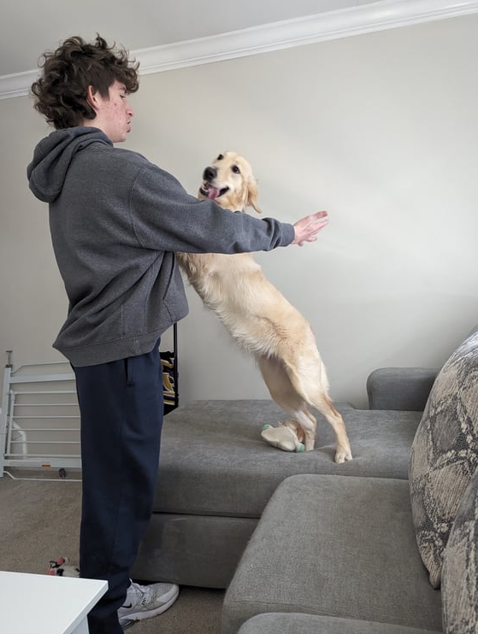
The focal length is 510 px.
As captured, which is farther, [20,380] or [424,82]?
[20,380]

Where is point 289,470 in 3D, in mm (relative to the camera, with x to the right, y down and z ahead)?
(167, 507, 1699)

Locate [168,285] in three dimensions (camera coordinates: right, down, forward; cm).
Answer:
(-19, -8, 137)

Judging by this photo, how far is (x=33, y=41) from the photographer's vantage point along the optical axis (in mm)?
2748

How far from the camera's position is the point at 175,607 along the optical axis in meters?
1.71

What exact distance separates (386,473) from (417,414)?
0.62 meters

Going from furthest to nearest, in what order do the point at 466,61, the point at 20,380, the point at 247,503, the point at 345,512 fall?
the point at 20,380 → the point at 466,61 → the point at 247,503 → the point at 345,512

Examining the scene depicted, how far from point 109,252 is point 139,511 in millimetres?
724

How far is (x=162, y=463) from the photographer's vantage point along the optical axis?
5.89ft

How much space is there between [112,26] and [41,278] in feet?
5.13

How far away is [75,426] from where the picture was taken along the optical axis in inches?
131

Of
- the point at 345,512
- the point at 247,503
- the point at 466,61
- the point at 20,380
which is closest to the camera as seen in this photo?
the point at 345,512

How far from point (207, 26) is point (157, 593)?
2.65m

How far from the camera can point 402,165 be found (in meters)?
2.63

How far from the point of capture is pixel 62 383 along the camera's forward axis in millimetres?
3293

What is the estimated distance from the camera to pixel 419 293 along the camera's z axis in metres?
2.67

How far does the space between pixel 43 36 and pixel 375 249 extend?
2115 mm

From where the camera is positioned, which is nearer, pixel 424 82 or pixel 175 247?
pixel 175 247

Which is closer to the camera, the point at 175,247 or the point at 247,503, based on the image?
the point at 175,247

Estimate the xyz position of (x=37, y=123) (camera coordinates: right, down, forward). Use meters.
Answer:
(-1.29, -1.24, 3.23)

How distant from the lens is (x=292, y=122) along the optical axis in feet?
9.05

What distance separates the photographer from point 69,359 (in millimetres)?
1437

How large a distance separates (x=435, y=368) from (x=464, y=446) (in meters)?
1.58
